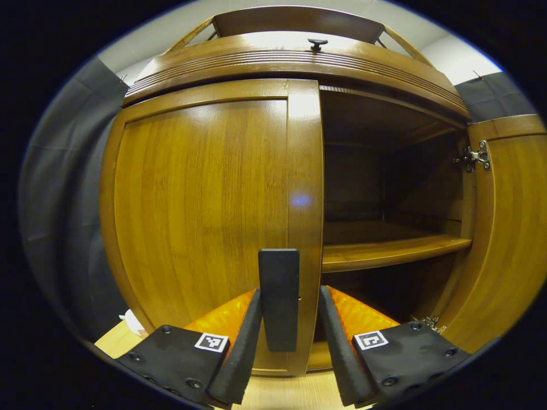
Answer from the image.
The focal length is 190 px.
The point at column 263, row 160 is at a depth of 160mm.
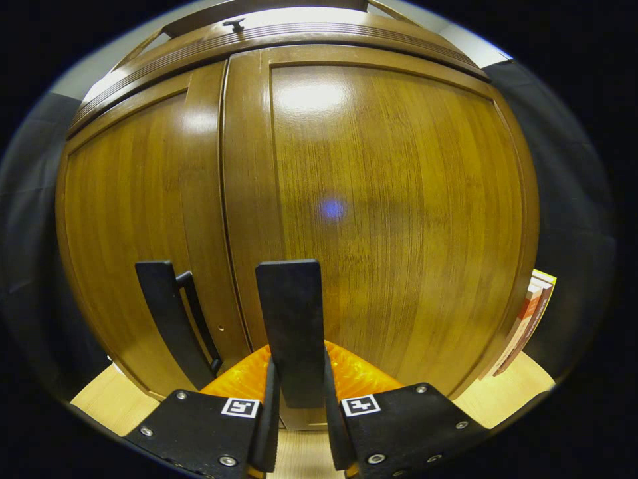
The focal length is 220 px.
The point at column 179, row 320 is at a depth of 111mm.
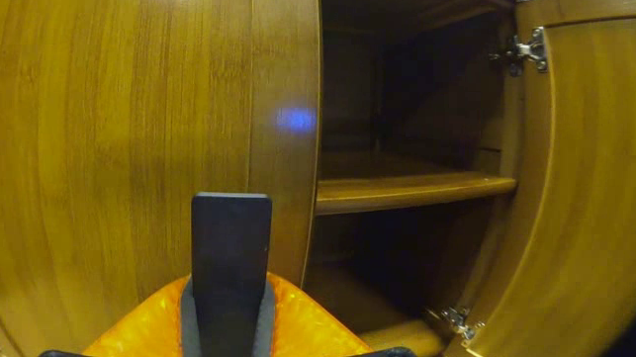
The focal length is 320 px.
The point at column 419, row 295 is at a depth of 481mm.
